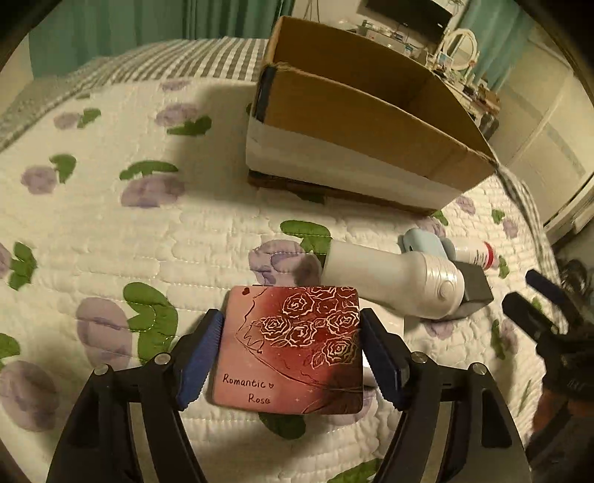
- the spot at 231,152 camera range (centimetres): 19.1
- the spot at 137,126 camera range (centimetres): 17.9
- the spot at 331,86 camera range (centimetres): 9.7
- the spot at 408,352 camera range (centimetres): 7.6
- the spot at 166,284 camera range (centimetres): 11.5
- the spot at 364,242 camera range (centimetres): 17.8
